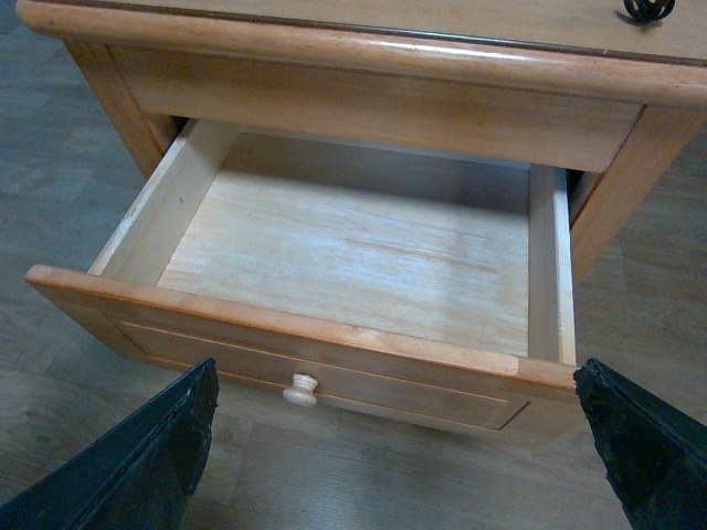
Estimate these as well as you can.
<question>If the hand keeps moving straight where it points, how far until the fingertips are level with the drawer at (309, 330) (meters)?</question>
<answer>The drawer at (309, 330): 0.127 m.</answer>
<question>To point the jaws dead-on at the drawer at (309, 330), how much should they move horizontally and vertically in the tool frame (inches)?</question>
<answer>It's 1.3 in left and 3.5 in down in the gripper's frame.</answer>
